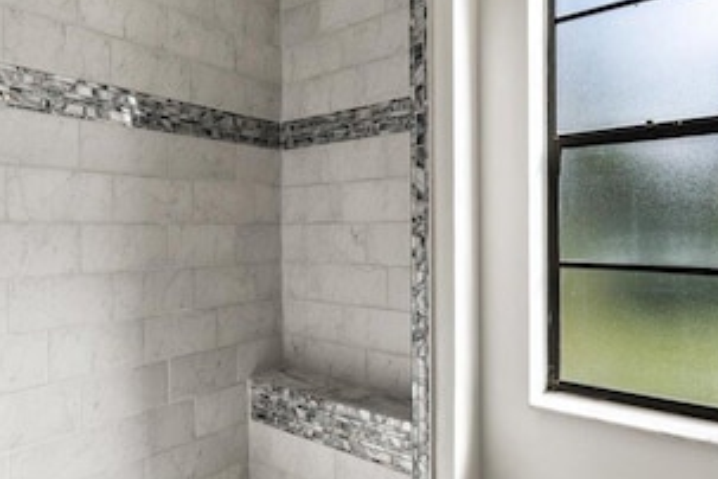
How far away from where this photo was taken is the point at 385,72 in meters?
2.32

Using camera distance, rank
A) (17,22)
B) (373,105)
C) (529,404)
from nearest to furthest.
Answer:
(17,22), (529,404), (373,105)

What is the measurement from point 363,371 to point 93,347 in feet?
3.53

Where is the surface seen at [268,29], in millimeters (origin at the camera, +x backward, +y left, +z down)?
(-2545, 434, -967)

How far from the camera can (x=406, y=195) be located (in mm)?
2253

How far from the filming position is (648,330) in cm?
183

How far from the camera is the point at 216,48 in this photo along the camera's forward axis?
2.29 meters

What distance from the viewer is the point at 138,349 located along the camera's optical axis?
6.51 ft

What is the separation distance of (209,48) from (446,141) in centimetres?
109

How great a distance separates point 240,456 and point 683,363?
5.47 feet

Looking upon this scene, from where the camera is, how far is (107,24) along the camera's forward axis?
189 centimetres

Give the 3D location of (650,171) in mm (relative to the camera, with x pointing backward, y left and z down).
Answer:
(-1821, -858, -207)

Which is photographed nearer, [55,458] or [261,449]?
[55,458]

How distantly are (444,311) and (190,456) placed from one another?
116 centimetres

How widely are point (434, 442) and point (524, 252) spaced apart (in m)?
0.69

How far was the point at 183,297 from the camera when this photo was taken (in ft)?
7.05

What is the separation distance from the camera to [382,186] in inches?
90.9

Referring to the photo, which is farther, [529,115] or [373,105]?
[373,105]

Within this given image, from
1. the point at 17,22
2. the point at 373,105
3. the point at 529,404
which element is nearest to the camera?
the point at 17,22

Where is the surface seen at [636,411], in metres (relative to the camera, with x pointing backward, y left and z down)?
(-1.81, -0.81, 0.51)

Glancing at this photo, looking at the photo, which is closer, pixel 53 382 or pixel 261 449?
pixel 53 382

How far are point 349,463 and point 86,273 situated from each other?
1.17 m

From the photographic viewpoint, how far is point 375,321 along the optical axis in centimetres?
234
